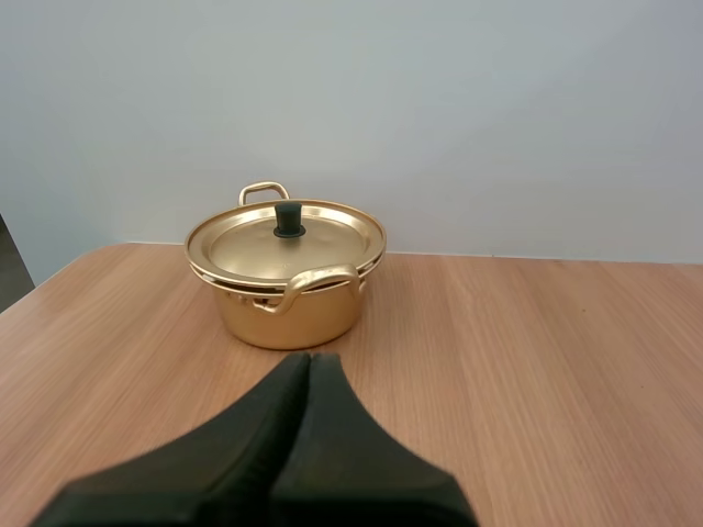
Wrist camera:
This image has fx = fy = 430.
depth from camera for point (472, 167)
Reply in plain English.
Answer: Relative to the camera, point (472, 167) sits at a depth of 451 mm.
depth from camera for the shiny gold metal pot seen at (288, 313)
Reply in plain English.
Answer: Relative to the camera, the shiny gold metal pot seen at (288, 313) sits at a depth of 323 mm.
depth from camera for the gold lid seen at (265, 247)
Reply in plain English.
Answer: Relative to the camera, the gold lid seen at (265, 247) sits at a depth of 346 mm.
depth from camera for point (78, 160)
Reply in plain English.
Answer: Relative to the camera, point (78, 160) sits at a depth of 476 mm.
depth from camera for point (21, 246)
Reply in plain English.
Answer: Relative to the camera, point (21, 246) sits at a depth of 538 mm.
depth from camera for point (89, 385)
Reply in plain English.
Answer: Relative to the camera, point (89, 385) sits at a depth of 314 mm.
